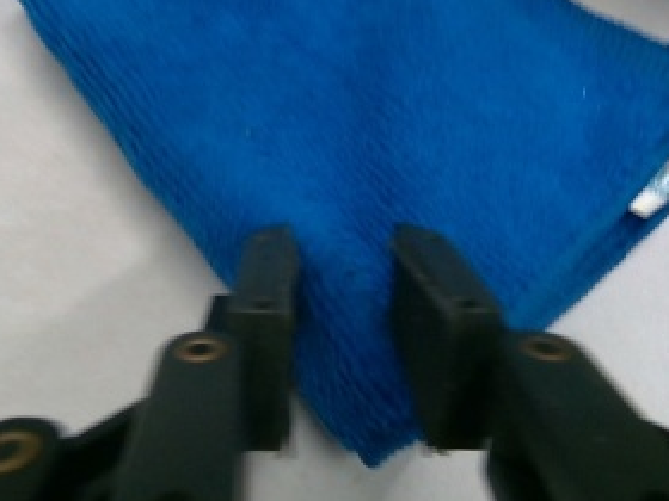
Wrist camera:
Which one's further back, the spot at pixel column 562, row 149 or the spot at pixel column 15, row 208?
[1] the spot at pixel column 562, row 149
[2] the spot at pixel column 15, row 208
[1] the spot at pixel column 562, row 149
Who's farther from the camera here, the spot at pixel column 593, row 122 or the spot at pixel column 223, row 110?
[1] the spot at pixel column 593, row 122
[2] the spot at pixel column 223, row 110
[1] the spot at pixel column 593, row 122
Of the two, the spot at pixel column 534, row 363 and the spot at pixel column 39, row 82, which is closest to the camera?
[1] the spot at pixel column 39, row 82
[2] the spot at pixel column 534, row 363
[2] the spot at pixel column 534, row 363
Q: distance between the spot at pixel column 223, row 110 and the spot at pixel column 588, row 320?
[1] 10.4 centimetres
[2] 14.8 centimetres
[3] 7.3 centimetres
[1] 10.4 centimetres
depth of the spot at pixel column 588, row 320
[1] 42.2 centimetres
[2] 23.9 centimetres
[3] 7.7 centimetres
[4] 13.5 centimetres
[4] 13.5 centimetres
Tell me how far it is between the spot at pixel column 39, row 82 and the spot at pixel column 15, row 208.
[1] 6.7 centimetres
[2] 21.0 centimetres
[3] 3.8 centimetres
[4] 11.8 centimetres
[3] 3.8 centimetres
